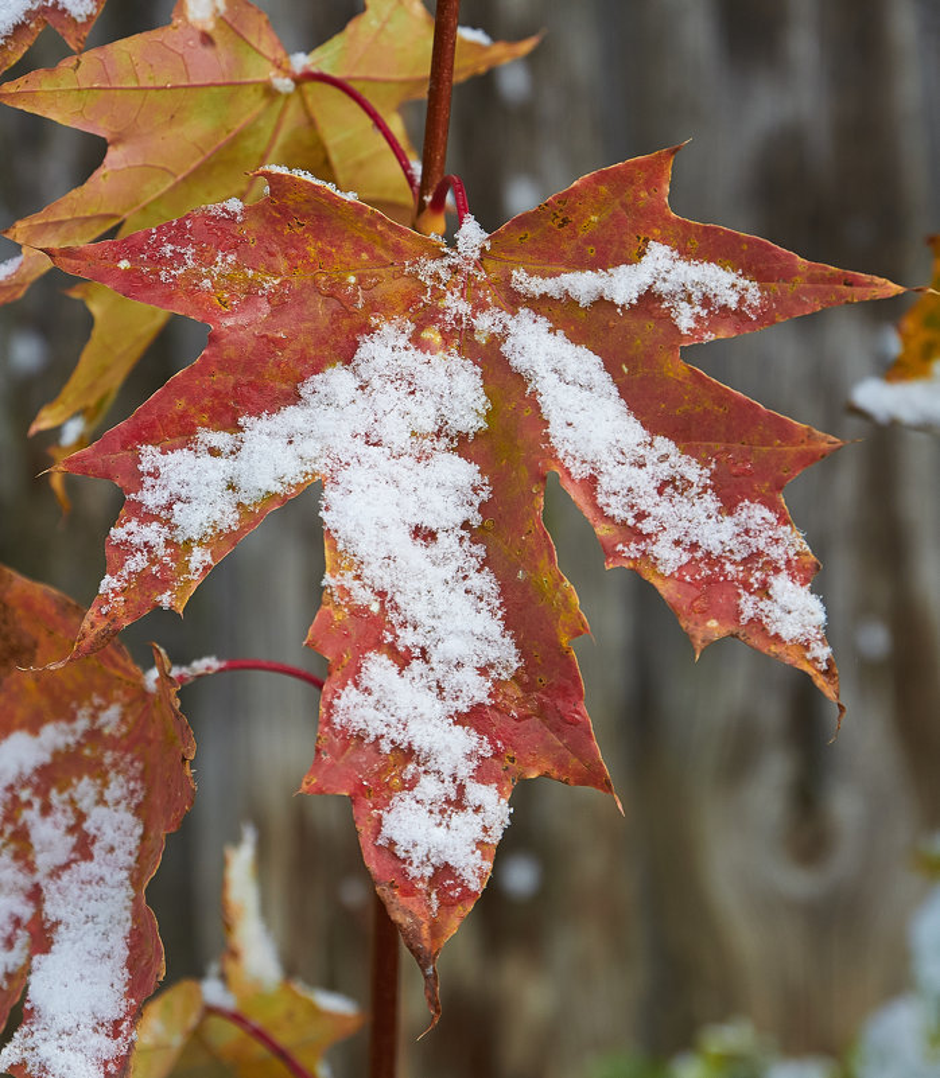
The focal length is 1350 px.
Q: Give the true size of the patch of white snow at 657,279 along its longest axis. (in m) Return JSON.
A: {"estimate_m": 0.038}
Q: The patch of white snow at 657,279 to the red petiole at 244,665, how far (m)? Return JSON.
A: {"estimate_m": 0.099}
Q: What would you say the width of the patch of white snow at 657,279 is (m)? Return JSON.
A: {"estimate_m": 0.014}
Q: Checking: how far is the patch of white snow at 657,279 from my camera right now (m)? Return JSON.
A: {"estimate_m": 0.206}
